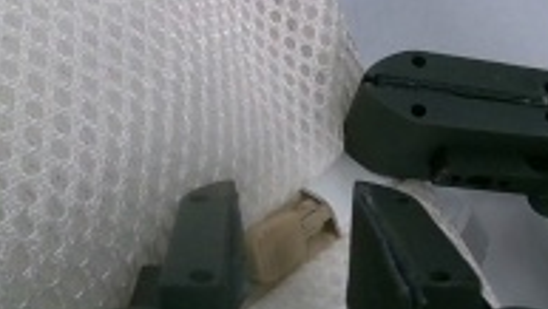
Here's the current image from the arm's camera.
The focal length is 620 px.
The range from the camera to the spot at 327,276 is 10.3 cm.
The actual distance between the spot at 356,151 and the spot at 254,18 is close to 3.6 cm.
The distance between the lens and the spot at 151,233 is 8.6 cm.
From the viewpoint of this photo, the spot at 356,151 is 13.4 cm away.
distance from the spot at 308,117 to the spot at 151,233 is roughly 5.1 cm
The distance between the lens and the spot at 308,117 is 12.7 cm.
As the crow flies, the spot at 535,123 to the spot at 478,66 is 1.7 cm.
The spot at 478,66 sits 13.0 cm from the camera.
